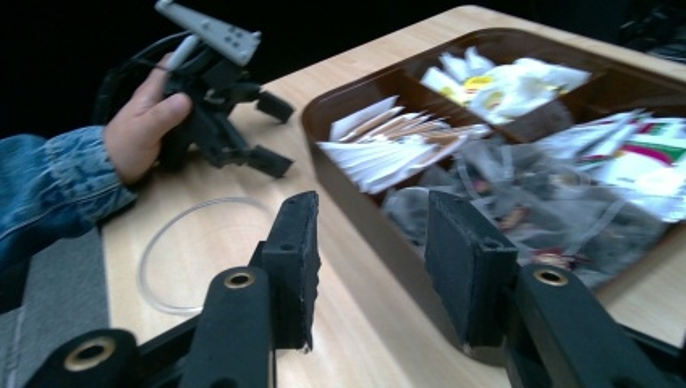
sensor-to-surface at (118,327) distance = 0.26m
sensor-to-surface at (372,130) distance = 0.32m
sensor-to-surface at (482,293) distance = 0.07m
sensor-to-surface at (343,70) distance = 0.48m
